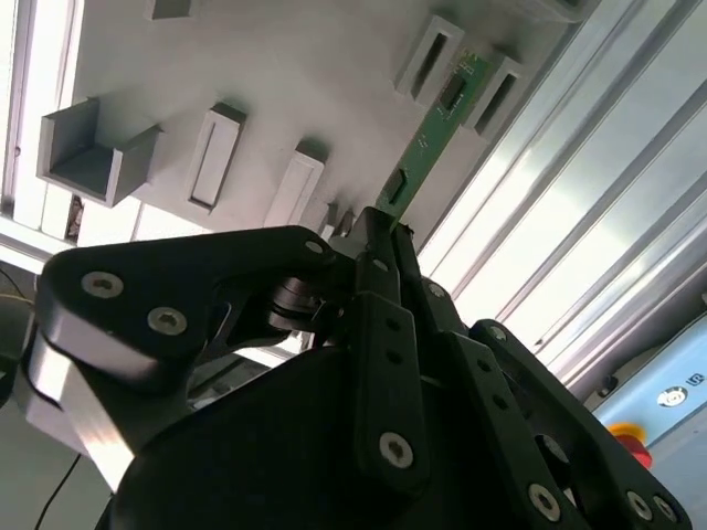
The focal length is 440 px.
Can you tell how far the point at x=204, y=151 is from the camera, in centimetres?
Roughly 23 centimetres
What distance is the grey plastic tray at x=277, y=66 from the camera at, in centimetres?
Roughly 21 centimetres
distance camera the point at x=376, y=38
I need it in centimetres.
Roughly 21 centimetres
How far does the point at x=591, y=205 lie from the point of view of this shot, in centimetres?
Roughly 25 centimetres
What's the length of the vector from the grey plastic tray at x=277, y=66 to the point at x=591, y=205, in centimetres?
Roughly 19 centimetres
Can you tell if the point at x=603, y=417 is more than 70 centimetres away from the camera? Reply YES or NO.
NO
